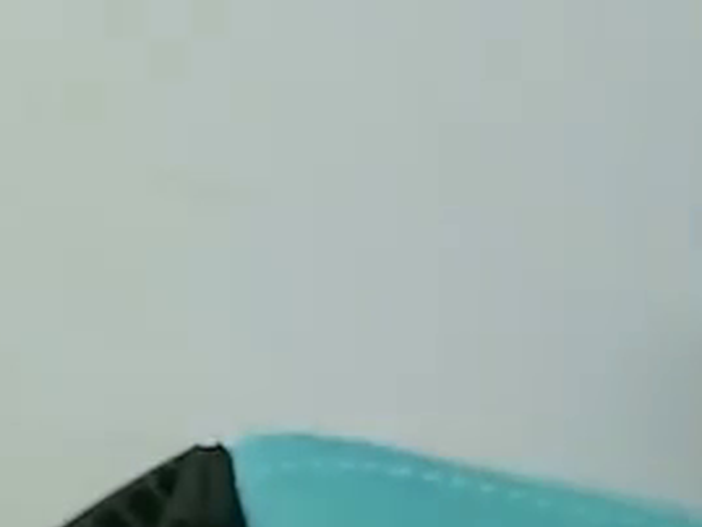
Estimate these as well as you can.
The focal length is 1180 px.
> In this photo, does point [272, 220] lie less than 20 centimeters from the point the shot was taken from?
no
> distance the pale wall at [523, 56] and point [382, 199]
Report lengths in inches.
About 2.8 inches.
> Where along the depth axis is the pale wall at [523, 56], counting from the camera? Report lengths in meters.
It's 0.387 meters away.
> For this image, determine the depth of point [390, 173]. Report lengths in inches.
It's about 16.3 inches away.
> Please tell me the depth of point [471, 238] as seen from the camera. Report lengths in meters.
Roughly 0.422 meters.
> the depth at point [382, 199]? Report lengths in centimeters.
Its depth is about 41.9 centimeters.
